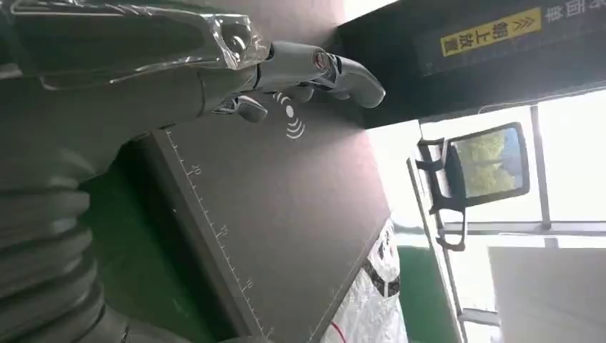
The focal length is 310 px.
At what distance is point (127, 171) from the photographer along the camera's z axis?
0.641ft

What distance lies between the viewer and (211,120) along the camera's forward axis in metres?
0.234
